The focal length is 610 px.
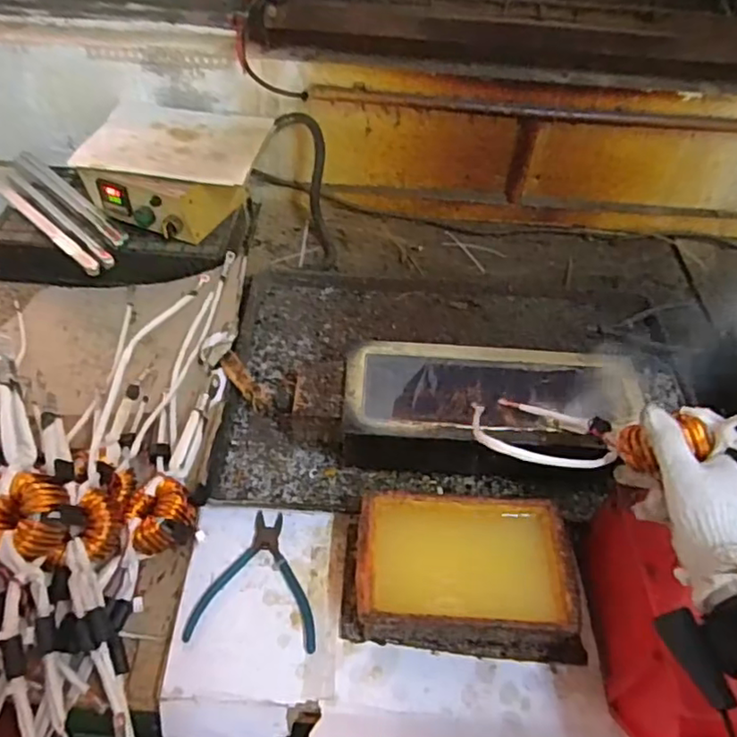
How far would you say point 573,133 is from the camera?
0.997 metres

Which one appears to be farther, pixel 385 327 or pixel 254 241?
pixel 254 241

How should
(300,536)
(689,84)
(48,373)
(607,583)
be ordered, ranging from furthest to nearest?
(689,84)
(48,373)
(300,536)
(607,583)

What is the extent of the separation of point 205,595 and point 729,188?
106.8cm

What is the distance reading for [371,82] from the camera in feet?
3.162

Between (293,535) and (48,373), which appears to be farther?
(48,373)

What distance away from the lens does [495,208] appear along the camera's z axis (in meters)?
1.101

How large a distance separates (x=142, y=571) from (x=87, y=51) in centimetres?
79.9

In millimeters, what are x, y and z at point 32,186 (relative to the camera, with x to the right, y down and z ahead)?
(-555, -301, 1017)

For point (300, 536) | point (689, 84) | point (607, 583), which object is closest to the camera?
point (607, 583)

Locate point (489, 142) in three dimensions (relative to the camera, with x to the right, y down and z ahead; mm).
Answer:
(202, -378, 1023)

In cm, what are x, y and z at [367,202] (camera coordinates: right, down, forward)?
(-0.2, -29.6, 109.1)

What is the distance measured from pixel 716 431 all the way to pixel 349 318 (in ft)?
1.684

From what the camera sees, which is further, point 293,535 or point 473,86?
point 473,86

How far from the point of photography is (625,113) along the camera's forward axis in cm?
97.4

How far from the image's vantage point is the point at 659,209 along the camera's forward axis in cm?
110.4

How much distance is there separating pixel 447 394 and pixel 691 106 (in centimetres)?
68.0

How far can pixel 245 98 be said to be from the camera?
991 millimetres

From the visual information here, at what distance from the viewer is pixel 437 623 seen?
21.16 inches

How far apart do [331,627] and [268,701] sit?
3.34 inches

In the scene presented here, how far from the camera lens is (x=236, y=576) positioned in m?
0.624

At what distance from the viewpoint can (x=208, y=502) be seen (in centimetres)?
64.5

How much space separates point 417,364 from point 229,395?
24.3cm
